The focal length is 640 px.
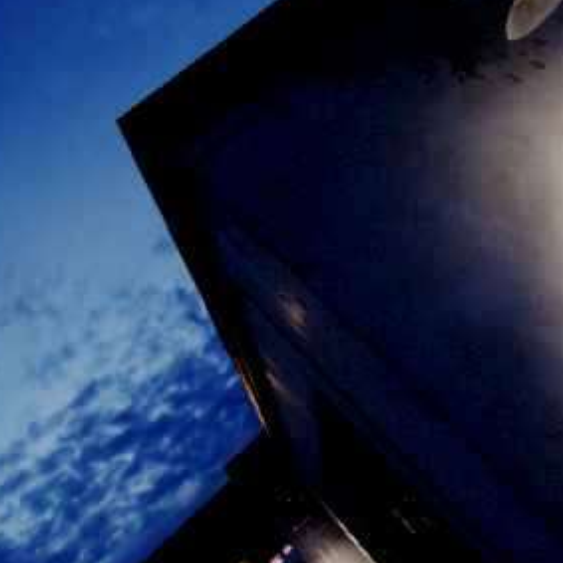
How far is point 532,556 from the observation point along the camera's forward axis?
7.85 ft

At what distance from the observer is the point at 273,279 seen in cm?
261

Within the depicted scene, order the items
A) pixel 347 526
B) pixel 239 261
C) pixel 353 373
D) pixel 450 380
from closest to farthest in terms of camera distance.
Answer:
pixel 450 380 < pixel 353 373 < pixel 239 261 < pixel 347 526

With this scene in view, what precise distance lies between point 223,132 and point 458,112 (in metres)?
0.92

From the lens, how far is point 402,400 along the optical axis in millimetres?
2319

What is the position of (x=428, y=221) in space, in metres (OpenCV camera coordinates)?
(0.52, -0.22, 2.32)

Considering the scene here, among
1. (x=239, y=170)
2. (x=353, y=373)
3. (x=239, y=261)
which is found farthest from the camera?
(x=239, y=261)

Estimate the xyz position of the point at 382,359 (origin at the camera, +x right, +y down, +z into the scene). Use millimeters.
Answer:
(328, 244, 2150)

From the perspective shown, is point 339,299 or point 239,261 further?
point 239,261

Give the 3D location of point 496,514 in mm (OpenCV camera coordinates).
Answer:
(747, 804, 2385)

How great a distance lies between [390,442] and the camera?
2.96 m

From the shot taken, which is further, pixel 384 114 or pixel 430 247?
pixel 384 114

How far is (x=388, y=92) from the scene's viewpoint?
2.55 metres

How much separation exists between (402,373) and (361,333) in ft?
0.60

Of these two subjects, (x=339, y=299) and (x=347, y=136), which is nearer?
(x=339, y=299)

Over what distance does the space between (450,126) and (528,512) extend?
4.46 feet

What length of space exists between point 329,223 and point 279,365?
6.46 feet

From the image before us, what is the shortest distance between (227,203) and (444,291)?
0.84m

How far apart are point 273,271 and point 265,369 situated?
8.17 feet

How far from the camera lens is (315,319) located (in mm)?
2515

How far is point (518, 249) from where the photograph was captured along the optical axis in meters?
2.26

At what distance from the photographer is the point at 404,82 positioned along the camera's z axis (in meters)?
2.57

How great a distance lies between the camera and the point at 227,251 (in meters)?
2.97
